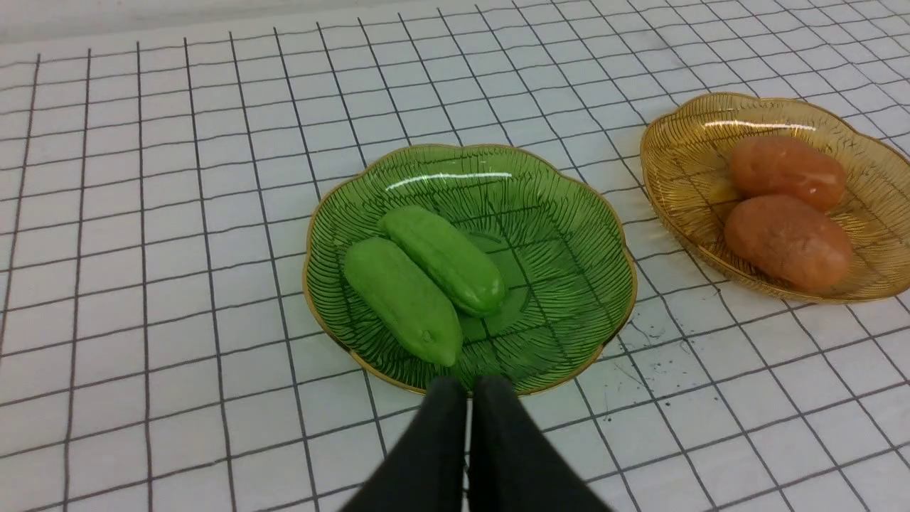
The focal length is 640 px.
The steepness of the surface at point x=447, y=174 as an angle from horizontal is 48°.
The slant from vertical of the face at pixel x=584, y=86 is 90°.
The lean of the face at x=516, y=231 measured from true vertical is 86°.
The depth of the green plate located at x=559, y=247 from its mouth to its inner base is 3.8 cm.
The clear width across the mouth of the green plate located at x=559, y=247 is 23.0 cm.
